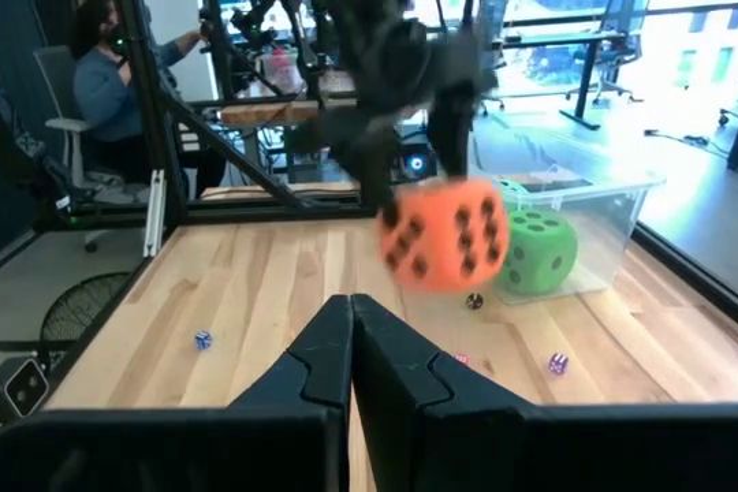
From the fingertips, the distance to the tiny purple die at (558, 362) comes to 40.2cm.
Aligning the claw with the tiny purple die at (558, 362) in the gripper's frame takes 22.4cm to the right and 20.4cm down.
